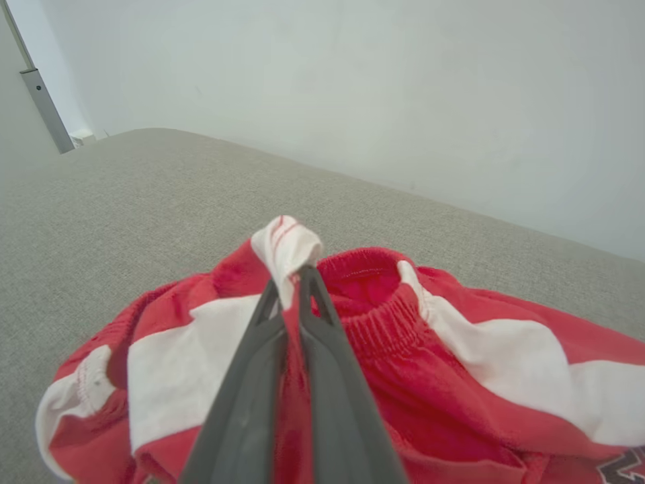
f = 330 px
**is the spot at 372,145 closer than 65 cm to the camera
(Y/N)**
Y

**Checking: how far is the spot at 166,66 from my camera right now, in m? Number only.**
0.669

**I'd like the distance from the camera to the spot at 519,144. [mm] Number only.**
408

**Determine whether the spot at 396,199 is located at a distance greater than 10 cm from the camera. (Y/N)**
Y

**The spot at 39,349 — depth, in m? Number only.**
0.187

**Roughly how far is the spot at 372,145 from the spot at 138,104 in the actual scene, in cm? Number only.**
61.3

